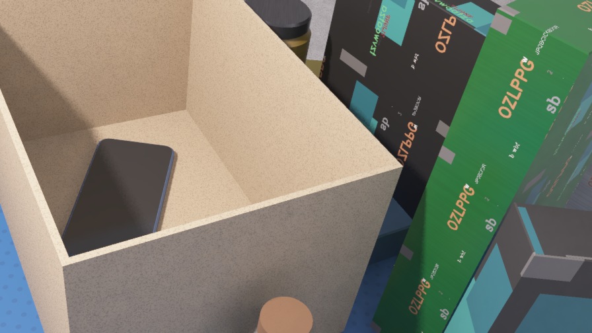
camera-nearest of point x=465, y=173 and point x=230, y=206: point x=465, y=173
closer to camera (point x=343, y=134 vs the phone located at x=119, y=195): point x=343, y=134
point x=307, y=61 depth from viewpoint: 699 mm
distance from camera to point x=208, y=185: 588 mm
